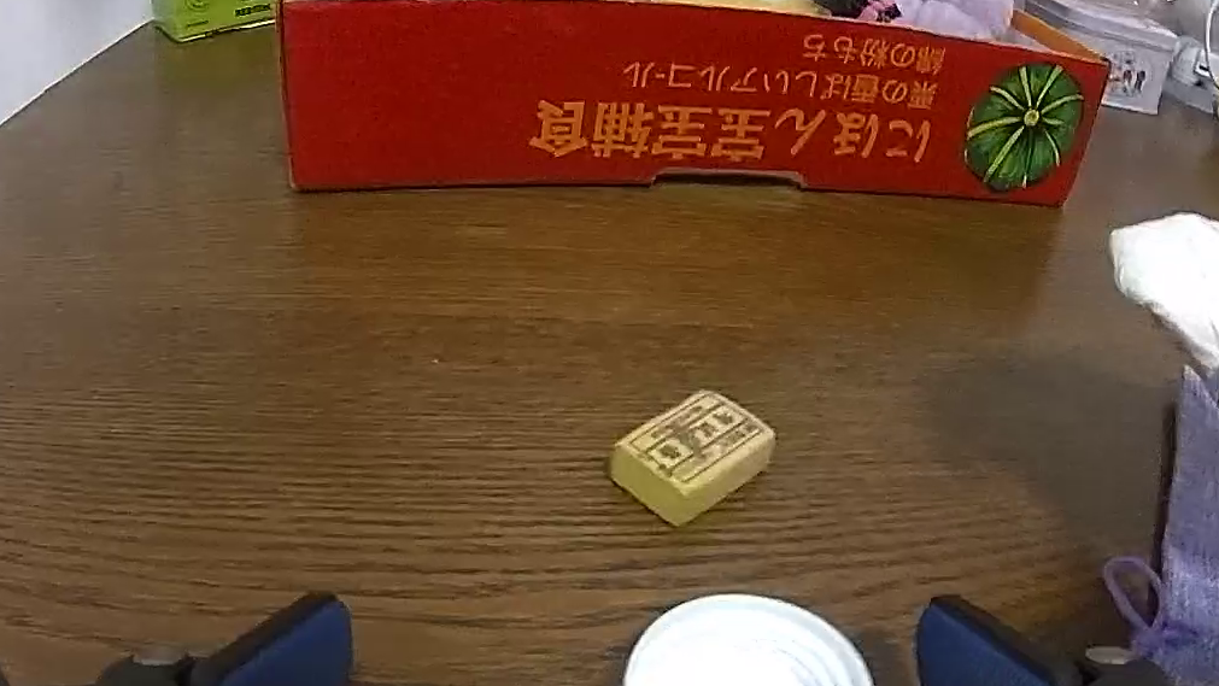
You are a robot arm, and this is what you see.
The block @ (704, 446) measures 0.9 in across.
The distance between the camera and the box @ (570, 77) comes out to 11.4 in.
